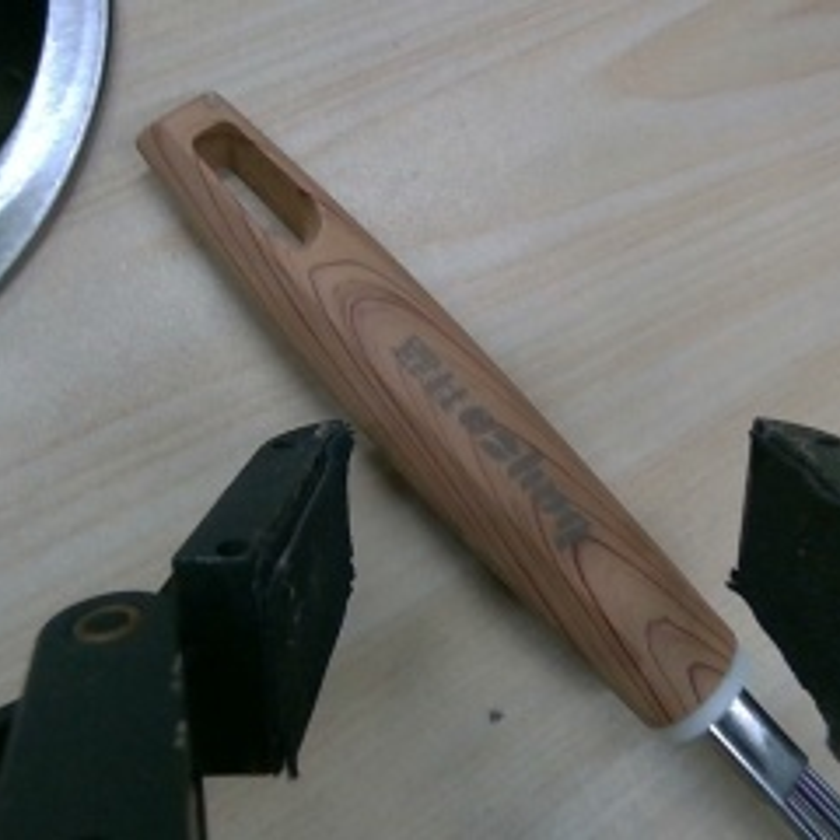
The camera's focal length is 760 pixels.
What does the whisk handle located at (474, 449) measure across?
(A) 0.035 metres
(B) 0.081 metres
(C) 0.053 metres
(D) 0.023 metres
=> (D)
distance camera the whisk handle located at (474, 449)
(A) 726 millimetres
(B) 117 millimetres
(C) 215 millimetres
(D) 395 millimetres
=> (B)
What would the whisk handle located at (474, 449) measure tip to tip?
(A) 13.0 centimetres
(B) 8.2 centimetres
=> (A)
